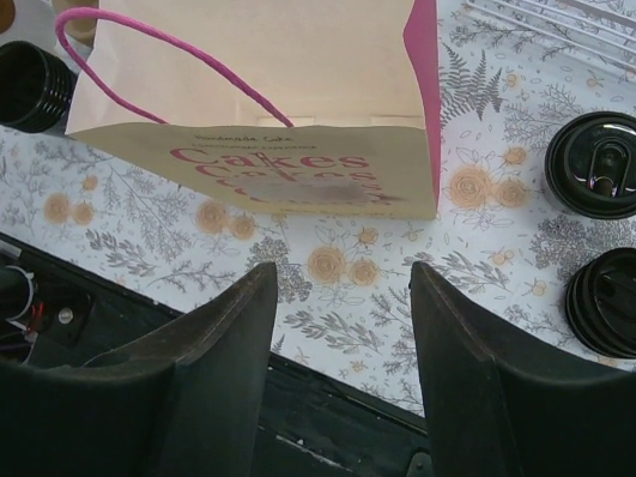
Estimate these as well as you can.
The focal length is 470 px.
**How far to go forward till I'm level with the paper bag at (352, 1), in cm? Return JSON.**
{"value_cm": 17.2}

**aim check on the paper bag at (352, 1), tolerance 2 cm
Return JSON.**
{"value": true}

